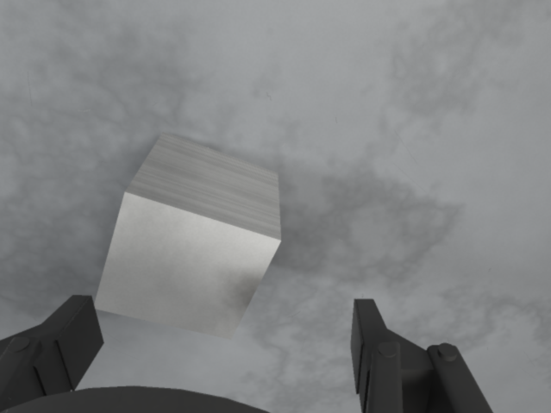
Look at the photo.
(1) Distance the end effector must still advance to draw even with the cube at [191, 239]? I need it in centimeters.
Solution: Approx. 2.7 centimeters.
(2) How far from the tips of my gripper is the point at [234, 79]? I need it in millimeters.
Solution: Approx. 101 millimeters.
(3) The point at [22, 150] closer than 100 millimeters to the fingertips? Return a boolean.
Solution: False
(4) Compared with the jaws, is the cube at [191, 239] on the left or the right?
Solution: Left.
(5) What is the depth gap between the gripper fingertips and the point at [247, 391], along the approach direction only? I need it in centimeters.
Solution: Approx. 9.8 centimeters.
